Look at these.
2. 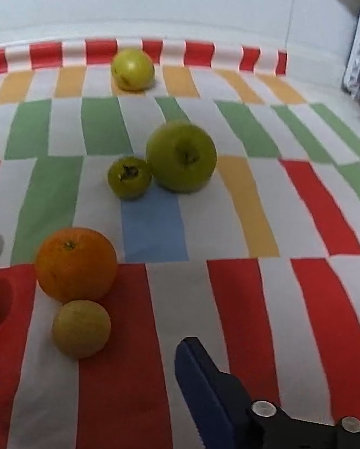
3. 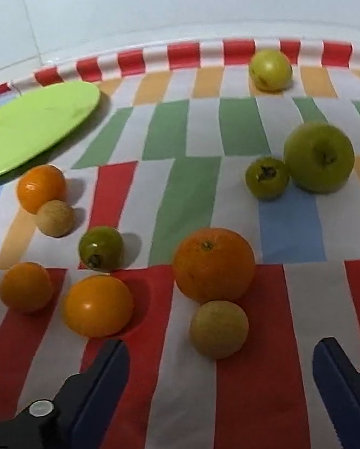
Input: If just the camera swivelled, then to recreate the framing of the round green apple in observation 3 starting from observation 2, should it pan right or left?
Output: left
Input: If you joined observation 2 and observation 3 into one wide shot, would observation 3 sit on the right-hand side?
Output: no
